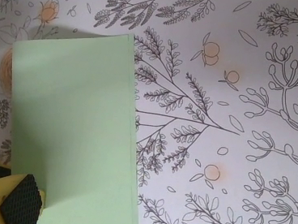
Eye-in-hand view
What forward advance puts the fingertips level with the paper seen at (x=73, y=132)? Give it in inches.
4.4 in
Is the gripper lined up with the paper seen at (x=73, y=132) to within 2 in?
no
